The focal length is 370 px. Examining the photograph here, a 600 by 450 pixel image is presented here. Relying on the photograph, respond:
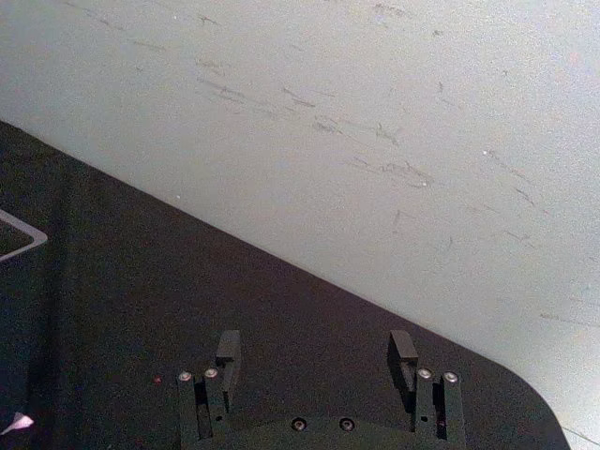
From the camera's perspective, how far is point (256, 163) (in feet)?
1.407

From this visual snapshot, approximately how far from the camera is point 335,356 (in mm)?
342

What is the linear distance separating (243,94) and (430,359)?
34.9 centimetres

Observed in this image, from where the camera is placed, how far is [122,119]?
459mm

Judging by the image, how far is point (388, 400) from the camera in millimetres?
319

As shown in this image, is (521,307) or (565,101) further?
(521,307)

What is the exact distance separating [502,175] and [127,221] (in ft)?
1.296

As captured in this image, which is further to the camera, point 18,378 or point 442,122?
point 442,122

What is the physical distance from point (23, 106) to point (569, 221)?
2.202ft

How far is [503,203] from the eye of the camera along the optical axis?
37.2 centimetres

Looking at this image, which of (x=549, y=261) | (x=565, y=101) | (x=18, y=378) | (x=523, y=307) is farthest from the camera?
(x=523, y=307)

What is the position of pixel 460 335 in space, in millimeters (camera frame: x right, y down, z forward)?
(194, 131, 437)

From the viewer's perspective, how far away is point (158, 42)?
411mm

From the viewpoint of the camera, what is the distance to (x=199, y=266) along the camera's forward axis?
0.384 metres

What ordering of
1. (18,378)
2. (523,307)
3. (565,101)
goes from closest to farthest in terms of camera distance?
(18,378) → (565,101) → (523,307)

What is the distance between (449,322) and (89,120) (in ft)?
1.686

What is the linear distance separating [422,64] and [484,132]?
8.9cm

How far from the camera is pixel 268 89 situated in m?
0.395

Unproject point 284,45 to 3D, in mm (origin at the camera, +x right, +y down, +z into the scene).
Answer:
(-13, -183, 375)

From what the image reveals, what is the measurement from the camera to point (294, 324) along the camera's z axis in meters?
0.360

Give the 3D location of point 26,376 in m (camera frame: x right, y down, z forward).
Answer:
(-0.171, 0.096, 0.231)

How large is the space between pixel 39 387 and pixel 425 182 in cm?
36.4

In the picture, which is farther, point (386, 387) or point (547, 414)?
point (547, 414)
